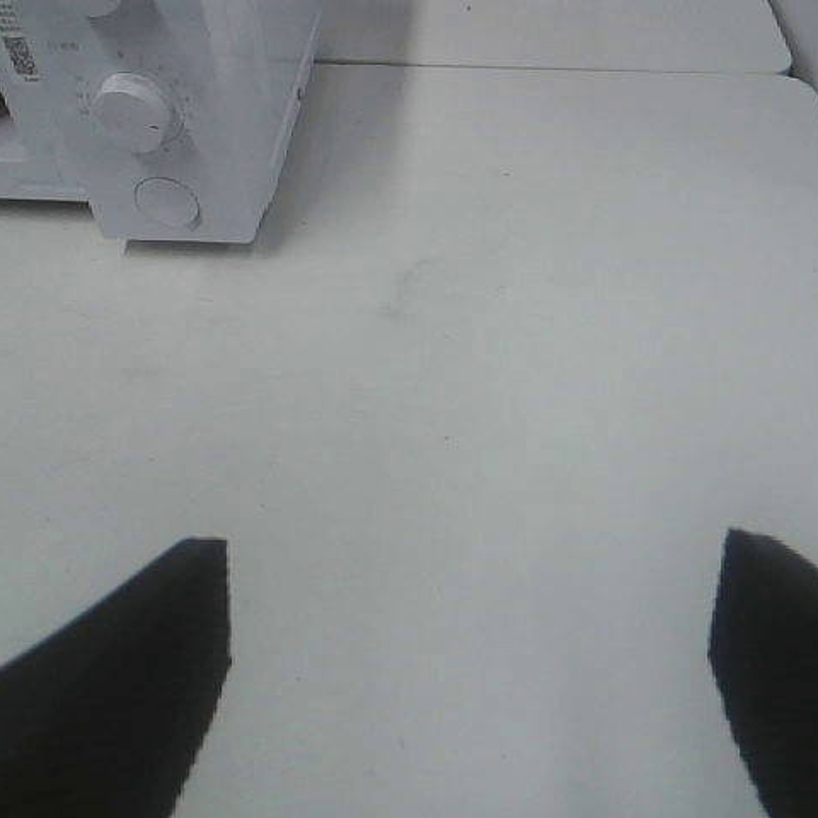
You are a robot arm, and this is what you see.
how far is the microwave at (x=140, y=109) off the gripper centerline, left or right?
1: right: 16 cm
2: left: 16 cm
2
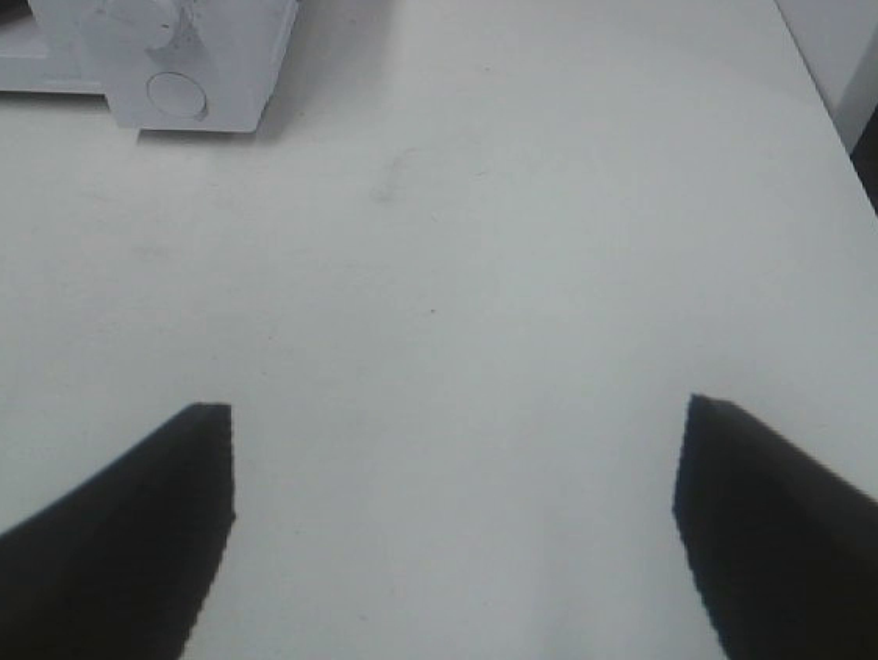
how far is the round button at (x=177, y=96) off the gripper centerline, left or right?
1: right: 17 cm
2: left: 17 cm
2
